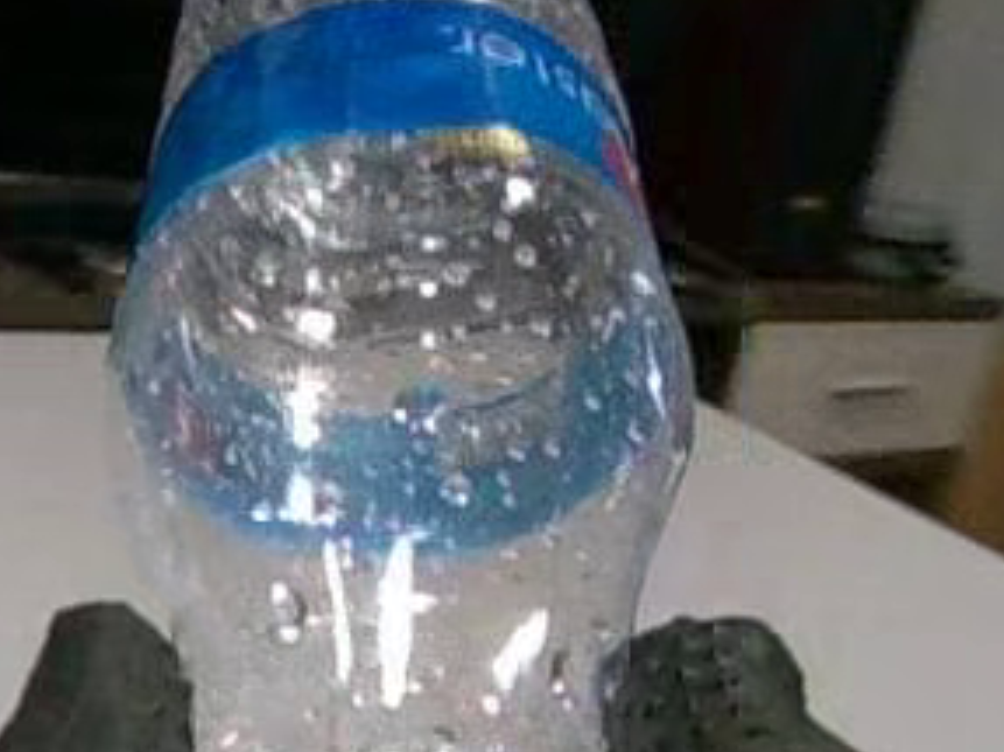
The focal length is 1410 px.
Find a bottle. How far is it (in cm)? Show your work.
Location: (400, 351)
Edge pixels: (139, 523), (672, 483)
Size in the image = √((672 − 139)² + (523 − 483)²) = 534 px
Real size ≈ 4.4 cm
Depth = focal length × real size / size in the image = 1410 × 4.4 / 534 = 11.6 cm
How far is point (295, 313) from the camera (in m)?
0.111
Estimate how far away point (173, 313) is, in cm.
11.5
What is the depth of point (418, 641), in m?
0.095
